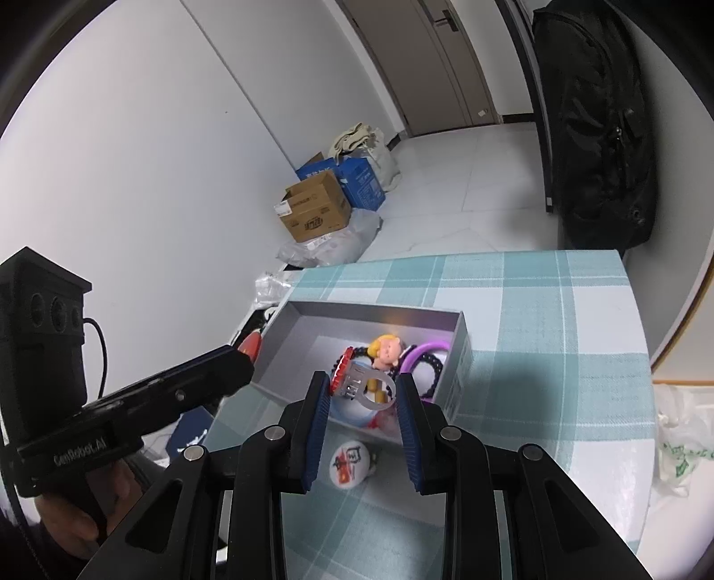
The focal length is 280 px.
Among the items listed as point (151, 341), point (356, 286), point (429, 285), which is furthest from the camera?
point (151, 341)

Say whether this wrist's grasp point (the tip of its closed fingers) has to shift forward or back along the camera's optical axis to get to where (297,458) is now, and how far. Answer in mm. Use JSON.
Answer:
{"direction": "back", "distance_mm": 60}

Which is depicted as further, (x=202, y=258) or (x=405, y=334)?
(x=202, y=258)

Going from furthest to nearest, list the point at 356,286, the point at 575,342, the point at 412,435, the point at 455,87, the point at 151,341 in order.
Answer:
the point at 455,87 > the point at 151,341 > the point at 356,286 > the point at 575,342 > the point at 412,435

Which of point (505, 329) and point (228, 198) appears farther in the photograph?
point (228, 198)

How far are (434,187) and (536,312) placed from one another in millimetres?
1309

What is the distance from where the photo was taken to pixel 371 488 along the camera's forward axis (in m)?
0.178

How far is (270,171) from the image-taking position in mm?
1121

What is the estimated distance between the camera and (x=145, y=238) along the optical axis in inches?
27.92

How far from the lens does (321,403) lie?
0.313ft

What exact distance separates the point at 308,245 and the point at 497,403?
1099 mm

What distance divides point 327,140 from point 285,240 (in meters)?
0.737

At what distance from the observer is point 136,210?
0.662 metres

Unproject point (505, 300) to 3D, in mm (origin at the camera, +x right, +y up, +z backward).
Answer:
(136, 8, -239)

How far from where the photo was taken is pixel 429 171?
1489 mm

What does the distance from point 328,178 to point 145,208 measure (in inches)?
29.54

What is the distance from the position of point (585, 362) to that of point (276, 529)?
0.741 feet

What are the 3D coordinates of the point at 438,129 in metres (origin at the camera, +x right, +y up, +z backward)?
(0.658, 1.590, -1.994)

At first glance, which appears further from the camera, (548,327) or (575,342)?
(548,327)

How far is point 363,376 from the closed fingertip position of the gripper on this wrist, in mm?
4

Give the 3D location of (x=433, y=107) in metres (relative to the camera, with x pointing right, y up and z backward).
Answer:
(0.598, 1.728, -1.833)

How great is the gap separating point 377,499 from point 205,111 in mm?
1326

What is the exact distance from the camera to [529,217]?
88.4 centimetres

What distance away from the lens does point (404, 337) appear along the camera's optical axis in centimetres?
23.5

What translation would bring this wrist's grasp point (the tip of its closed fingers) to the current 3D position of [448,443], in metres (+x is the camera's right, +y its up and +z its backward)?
(0.024, -0.004, 0.056)

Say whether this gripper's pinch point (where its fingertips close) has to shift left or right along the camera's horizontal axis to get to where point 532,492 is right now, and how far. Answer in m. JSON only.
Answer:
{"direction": "right", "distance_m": 0.042}

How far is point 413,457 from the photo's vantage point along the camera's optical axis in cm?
7.4
